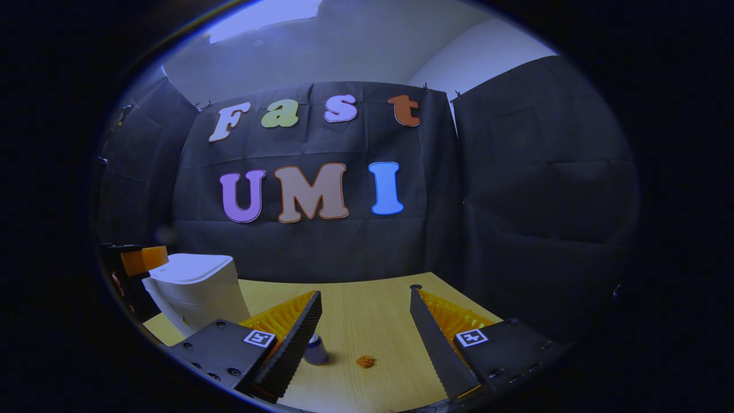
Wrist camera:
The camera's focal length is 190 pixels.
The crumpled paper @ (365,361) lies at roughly 359 mm from the camera.
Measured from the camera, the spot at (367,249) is 1098 mm away.
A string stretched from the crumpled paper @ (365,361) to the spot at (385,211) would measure 883 mm.
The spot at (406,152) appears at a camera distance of 1121 mm.
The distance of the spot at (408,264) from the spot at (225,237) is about 1162 mm.
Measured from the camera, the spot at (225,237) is 948 mm away.
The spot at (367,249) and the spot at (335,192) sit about 412 mm from each other.
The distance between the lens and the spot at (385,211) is 1090 mm.
